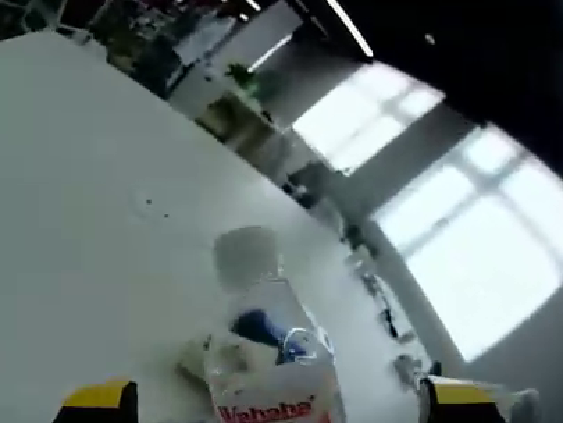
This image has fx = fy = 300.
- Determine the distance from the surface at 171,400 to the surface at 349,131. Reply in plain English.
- The distance from the surface at 171,400 to the surface at 349,131 is 383.3 centimetres.
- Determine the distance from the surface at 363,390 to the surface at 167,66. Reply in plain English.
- The distance from the surface at 363,390 to the surface at 167,66 is 268.5 centimetres.
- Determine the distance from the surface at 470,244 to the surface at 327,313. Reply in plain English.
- The distance from the surface at 470,244 to the surface at 327,313 is 218.0 centimetres.
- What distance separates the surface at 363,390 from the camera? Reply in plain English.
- Relative to the camera, the surface at 363,390 sits at a depth of 54.0 centimetres.
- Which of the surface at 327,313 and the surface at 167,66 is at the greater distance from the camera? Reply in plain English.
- In terms of distance to the camera, between the surface at 327,313 and the surface at 167,66 the larger belongs to the surface at 167,66.
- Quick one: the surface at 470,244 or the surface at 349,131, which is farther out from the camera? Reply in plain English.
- For the surface at 349,131 versus the surface at 470,244, the deeper object is the surface at 349,131.
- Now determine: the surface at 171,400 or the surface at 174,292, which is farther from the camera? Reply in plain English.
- Given the surface at 171,400 and the surface at 174,292, the farther one from the lens is the surface at 174,292.
